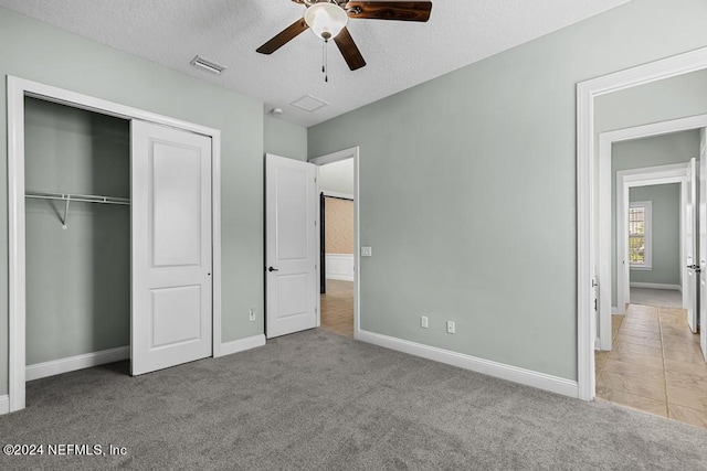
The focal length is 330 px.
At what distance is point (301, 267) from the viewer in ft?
14.8

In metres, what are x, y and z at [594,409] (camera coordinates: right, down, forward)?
(1.71, 1.24, 2.37)

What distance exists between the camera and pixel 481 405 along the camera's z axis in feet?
8.04

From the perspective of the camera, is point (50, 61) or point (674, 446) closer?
point (674, 446)

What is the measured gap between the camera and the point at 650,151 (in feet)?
16.9

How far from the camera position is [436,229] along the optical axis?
342 centimetres

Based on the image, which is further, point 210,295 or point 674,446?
point 210,295

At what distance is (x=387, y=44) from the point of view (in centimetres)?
282

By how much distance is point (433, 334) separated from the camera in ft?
11.3

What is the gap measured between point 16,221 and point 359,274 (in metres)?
3.09

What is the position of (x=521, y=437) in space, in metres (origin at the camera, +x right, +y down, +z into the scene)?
(1.04, 1.24, 2.06)

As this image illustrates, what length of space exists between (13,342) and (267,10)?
300 cm

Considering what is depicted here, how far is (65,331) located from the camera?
3123 mm

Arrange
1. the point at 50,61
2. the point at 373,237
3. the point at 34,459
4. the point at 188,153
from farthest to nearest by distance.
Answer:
1. the point at 373,237
2. the point at 188,153
3. the point at 50,61
4. the point at 34,459

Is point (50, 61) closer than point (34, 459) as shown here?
No

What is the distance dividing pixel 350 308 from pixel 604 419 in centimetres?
417

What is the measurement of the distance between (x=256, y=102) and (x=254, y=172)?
2.77 ft

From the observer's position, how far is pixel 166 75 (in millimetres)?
3250

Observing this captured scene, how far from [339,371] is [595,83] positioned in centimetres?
314

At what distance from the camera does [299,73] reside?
3.33 metres

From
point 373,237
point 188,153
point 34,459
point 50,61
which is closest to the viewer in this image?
point 34,459

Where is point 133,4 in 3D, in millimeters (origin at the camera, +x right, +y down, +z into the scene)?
(-1563, -1637, 2373)

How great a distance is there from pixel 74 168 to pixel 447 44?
361cm
